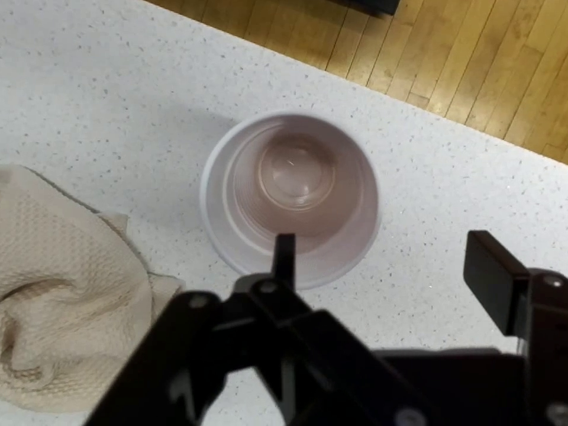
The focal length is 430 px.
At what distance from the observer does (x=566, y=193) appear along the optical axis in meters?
0.34

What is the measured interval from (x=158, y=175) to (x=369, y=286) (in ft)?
0.65

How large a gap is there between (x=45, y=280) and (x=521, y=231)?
0.37 m

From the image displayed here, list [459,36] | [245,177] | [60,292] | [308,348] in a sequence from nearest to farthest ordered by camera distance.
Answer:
[308,348], [245,177], [60,292], [459,36]

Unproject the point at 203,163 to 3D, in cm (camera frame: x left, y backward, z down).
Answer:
(6.5, -35.1, -4.0)

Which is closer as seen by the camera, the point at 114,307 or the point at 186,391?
the point at 186,391

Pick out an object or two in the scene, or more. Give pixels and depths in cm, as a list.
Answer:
- top cup (292,198): 34.6 cm

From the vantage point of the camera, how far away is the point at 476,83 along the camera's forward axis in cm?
107.7

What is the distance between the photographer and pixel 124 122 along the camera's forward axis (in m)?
0.35

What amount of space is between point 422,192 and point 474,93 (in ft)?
2.86

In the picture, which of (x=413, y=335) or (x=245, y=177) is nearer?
(x=245, y=177)

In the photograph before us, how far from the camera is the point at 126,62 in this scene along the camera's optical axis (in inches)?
13.26

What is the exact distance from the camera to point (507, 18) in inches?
40.90

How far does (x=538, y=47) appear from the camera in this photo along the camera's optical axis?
3.439ft

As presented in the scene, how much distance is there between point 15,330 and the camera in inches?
13.54

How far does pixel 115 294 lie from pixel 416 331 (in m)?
0.25

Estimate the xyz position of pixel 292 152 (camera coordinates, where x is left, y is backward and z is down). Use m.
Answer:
(-0.007, -0.336, -0.047)

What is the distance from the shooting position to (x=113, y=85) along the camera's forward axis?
1.120 ft
